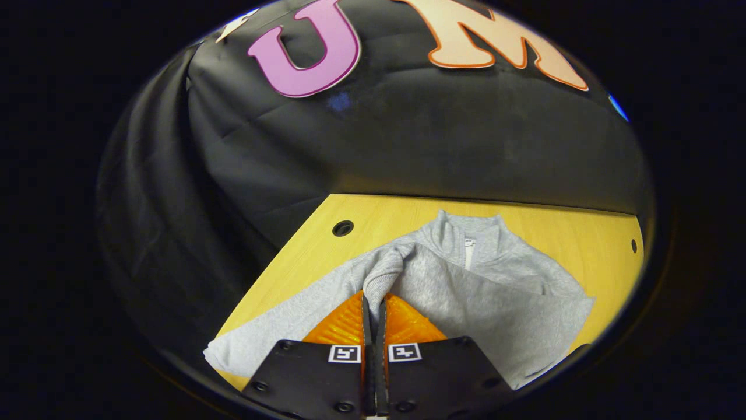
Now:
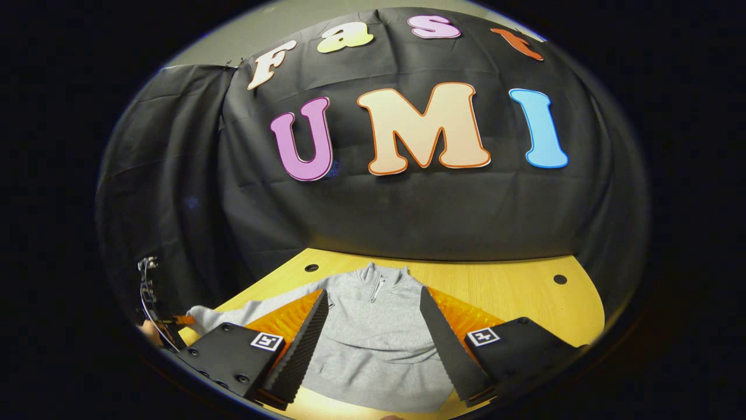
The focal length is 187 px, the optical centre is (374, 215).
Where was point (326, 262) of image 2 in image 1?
[363, 215]
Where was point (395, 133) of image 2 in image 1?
[461, 24]
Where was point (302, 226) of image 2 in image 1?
[318, 165]
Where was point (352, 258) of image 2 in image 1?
[402, 204]
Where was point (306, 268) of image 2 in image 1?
[336, 229]
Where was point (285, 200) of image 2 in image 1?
[285, 133]
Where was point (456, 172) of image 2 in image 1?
[557, 86]
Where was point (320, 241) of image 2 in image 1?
[348, 183]
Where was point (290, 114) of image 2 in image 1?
[277, 27]
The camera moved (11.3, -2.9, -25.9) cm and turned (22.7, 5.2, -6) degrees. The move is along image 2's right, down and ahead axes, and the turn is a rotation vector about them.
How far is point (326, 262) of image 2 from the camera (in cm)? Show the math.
Match in image 1: (363, 215)
Lens distortion: too large to triangulate
Depth: about 68.8 cm
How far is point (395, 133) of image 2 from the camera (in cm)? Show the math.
Match in image 1: (461, 24)
Lens distortion: too large to triangulate
Depth: about 51.7 cm
